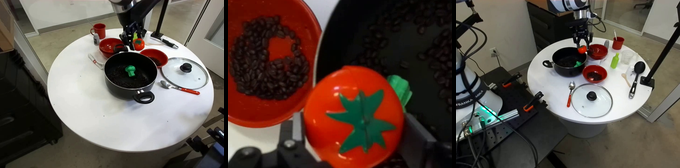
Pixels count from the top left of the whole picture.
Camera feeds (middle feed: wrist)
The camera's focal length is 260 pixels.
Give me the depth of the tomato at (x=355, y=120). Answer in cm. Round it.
14 centimetres.

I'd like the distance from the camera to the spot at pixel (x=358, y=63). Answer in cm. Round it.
33 centimetres.

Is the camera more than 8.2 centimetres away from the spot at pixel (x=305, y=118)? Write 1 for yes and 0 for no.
1

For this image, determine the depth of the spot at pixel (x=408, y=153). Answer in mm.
152 millimetres.

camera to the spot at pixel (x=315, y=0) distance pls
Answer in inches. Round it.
13 inches.

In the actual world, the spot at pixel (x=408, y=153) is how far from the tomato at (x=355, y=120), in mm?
37 millimetres.

